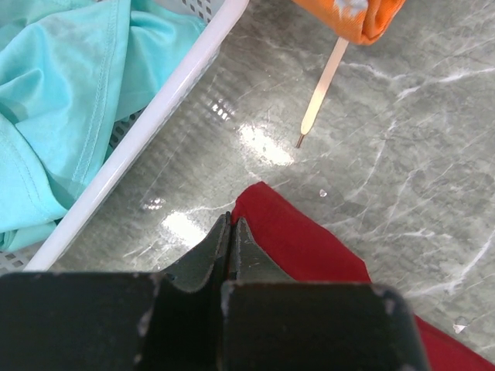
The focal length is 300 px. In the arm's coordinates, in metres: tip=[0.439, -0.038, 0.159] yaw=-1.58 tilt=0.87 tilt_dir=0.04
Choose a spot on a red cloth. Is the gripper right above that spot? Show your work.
Red cloth: at (299, 245)
Spot straight below the gripper: (250, 203)
Offset right in the picture ~ 0.043 m
Offset up in the picture ~ -0.032 m
Picture right, in the arm's axes = (cos(yaw), sin(yaw)) = (cos(-1.58), sin(-1.58)) = (-0.009, -1.000)
Picture up, in the arm's axes = (-sin(yaw), cos(yaw)) = (1.000, -0.009)
Move = offset right * picture right + offset up * picture up = 0.043 * (-0.009, -1.000) + (-0.032) * (1.000, -0.009) = (-0.032, -0.043) m
Goal = tip + move = (0.439, -0.038) + (-0.032, -0.043) = (0.407, -0.081) m
Length of the move = sqrt((-0.032)**2 + (-0.043)**2) = 0.054 m
Lined up (within 0.02 m)? 0.054 >= 0.02, so no
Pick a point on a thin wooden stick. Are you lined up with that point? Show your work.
Thin wooden stick: at (341, 45)
Spot straight below the gripper: (250, 203)
Offset right in the picture ~ 0.083 m
Offset up in the picture ~ 0.147 m
Picture right, in the arm's axes = (cos(yaw), sin(yaw)) = (cos(-1.58), sin(-1.58)) = (-0.009, -1.000)
Picture up, in the arm's axes = (-sin(yaw), cos(yaw)) = (1.000, -0.009)
Move = offset right * picture right + offset up * picture up = 0.083 * (-0.009, -1.000) + 0.147 * (1.000, -0.009) = (0.146, -0.084) m
Goal = tip + move = (0.439, -0.038) + (0.146, -0.084) = (0.585, -0.122) m
Length of the move = sqrt(0.146**2 + (-0.084)**2) = 0.168 m
Lined up (within 0.02 m)? 0.168 >= 0.02, so no
